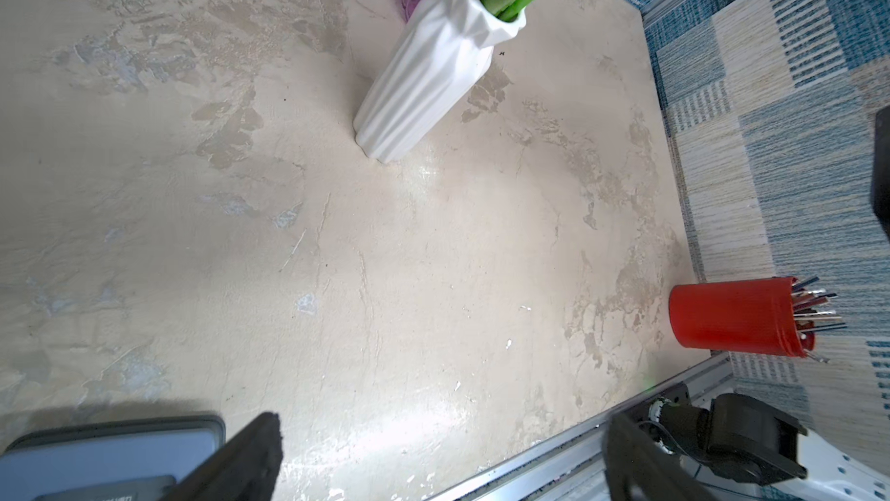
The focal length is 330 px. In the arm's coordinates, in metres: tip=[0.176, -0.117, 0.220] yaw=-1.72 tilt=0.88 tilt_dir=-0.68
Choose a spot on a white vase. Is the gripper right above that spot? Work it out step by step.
White vase: pixel (439, 60)
Going straight down, the gripper lands at: (311, 371)
Offset right in the picture ≈ 0.034 m
Offset up in the picture ≈ 0.183 m
Picture right, in the arm's axes = (cos(yaw), sin(yaw)) = (cos(-1.72), sin(-1.72)) = (-0.149, -0.989)
Picture up, in the arm's axes = (-sin(yaw), cos(yaw)) = (0.989, -0.149)
Move = offset right × picture right + offset up × picture up = 0.034 × (-0.149, -0.989) + 0.183 × (0.989, -0.149) = (0.176, -0.061) m
Goal = tip + move = (0.176, -0.117) + (0.176, -0.061) = (0.352, -0.178) m
Length of the move = √(0.176² + (-0.061)²) = 0.186 m
Lined up (within 0.02 m)? 0.186 ≥ 0.02, so no
